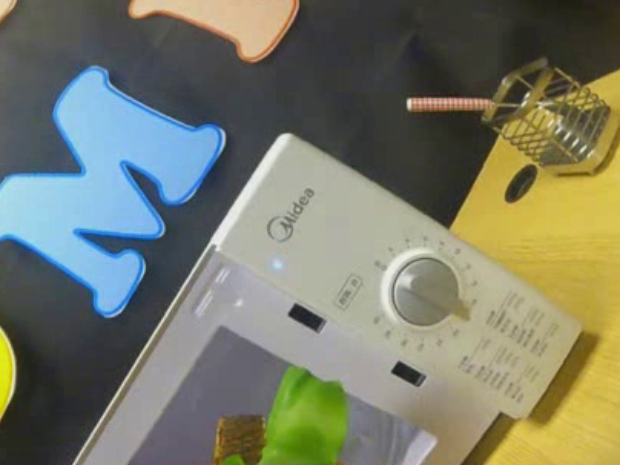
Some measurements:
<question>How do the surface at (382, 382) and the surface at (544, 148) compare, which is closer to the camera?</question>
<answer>The surface at (382, 382), by the look of it.</answer>
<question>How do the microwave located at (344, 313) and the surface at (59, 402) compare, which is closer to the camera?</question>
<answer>The microwave located at (344, 313), by the look of it.</answer>
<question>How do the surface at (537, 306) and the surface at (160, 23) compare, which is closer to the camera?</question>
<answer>The surface at (537, 306), by the look of it.</answer>
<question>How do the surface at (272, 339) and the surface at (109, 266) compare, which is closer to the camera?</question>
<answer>The surface at (272, 339), by the look of it.</answer>
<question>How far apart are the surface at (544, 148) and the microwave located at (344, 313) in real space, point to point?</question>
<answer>About 0.294 m apart.</answer>
